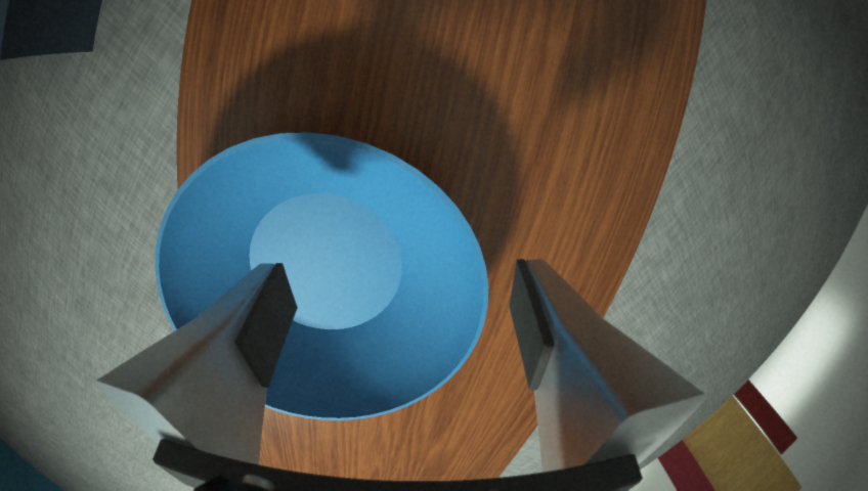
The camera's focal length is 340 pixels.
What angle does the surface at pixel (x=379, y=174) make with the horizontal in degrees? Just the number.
52
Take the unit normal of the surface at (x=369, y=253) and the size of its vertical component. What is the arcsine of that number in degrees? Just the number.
90
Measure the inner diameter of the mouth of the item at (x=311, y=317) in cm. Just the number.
13.1
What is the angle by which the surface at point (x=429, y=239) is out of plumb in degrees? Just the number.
42
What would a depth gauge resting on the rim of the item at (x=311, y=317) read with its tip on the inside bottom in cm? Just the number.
3.6
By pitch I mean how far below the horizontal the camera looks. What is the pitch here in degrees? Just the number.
62
